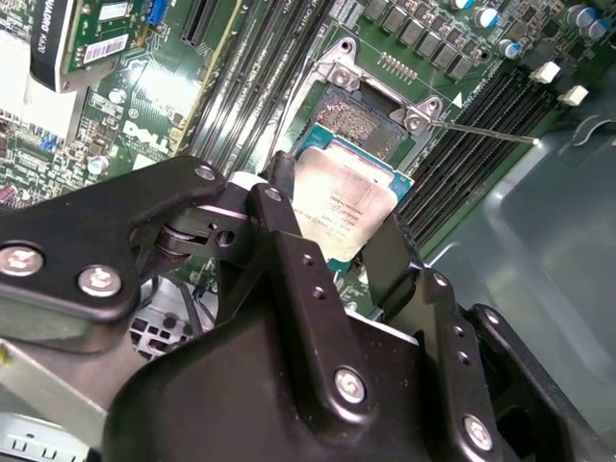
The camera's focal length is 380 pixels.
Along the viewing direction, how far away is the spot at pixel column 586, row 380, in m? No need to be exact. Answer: 0.14
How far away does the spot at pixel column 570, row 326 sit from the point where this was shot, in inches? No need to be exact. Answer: 6
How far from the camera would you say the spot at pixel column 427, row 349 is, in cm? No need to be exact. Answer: 9
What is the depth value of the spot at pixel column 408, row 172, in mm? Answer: 225
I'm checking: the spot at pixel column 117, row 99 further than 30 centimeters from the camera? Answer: No
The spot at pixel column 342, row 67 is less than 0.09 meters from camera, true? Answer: No
